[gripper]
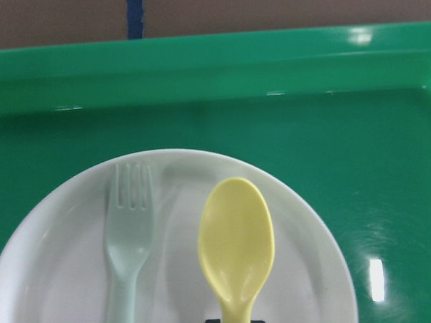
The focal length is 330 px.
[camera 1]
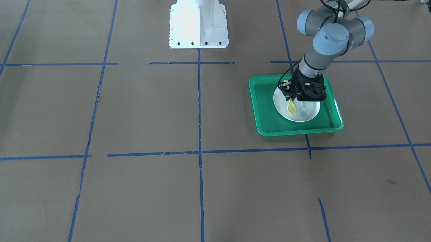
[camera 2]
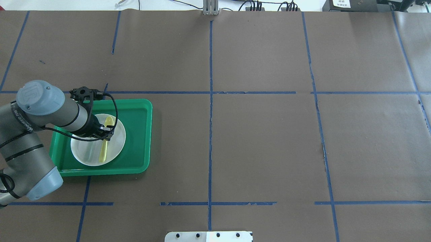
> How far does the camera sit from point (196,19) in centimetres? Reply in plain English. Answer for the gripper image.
About 18.6 centimetres.
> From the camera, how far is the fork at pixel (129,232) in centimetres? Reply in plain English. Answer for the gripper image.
Somewhere near 17.4 centimetres.
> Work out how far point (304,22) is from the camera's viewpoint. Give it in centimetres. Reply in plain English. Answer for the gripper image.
Close to 18.8 centimetres.
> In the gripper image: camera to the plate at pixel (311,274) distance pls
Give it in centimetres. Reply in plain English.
The plate at pixel (311,274) sits about 17.9 centimetres away.
